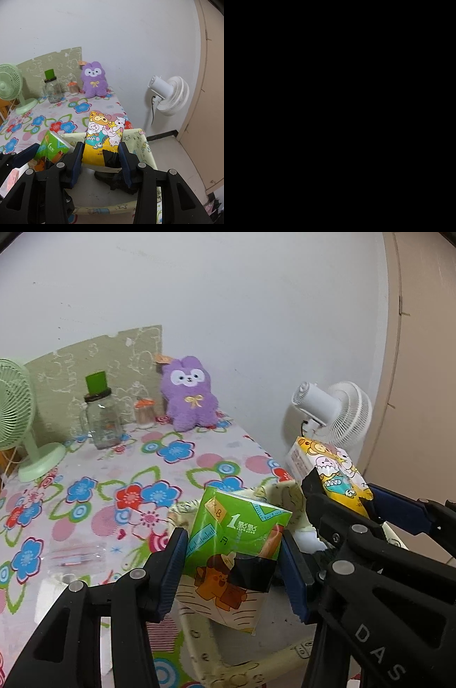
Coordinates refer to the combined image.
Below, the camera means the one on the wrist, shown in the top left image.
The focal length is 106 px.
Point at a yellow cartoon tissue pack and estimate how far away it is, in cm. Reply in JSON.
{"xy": [104, 136], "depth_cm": 11.7}
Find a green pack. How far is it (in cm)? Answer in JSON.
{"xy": [52, 148], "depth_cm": 12.4}
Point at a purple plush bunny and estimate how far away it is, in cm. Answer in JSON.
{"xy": [94, 79], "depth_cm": 52.7}
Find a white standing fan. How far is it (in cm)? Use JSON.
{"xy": [169, 94], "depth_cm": 54.7}
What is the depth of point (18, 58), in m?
0.458
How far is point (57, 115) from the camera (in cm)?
45.4
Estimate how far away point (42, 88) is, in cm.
62.5
